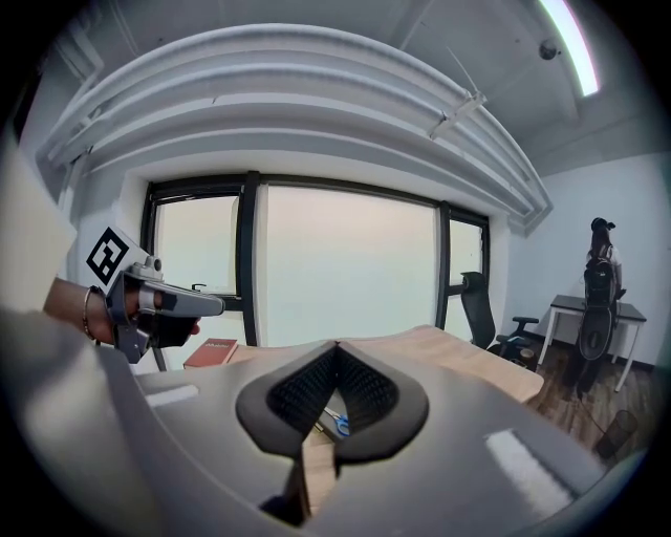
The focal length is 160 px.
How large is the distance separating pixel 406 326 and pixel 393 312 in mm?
229

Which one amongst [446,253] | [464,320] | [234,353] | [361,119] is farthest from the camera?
[464,320]

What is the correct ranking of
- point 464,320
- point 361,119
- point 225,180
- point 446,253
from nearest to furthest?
point 361,119 → point 225,180 → point 446,253 → point 464,320

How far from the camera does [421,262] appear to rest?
1.377 m

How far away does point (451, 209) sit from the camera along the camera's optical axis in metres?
1.350

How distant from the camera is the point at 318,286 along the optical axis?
45.38 inches

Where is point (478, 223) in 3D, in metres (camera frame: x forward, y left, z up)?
(1.501, -1.679, 0.497)

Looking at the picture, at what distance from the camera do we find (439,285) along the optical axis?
1.391 m

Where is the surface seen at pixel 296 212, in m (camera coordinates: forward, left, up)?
(1.090, 0.307, 0.383)

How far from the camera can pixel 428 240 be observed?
1389 mm

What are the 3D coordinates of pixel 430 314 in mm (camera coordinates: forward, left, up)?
(1438, -930, -496)

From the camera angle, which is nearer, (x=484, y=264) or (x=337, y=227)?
(x=337, y=227)

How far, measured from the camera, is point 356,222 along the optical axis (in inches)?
47.44

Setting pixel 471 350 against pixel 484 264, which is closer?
pixel 471 350

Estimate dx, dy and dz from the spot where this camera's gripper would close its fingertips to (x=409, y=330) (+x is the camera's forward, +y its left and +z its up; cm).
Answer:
(82.8, -46.6, -37.4)

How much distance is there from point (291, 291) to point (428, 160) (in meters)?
1.417

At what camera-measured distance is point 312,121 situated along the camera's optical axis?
73.5 centimetres

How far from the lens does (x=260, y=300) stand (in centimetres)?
103.8

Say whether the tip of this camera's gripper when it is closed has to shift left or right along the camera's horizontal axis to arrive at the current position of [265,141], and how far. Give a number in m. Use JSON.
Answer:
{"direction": "left", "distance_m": 0.394}

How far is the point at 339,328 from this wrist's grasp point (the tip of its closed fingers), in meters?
1.189

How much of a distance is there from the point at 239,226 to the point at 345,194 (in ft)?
2.625

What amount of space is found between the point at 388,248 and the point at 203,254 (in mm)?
1424

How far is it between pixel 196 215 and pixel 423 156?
1716mm

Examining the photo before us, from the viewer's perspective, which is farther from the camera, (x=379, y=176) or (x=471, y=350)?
(x=379, y=176)

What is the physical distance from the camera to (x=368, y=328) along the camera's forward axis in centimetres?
127.0

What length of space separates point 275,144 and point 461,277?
80.59 inches

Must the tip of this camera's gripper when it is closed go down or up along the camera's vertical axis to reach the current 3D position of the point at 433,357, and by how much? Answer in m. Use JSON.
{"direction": "down", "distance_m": 0.387}
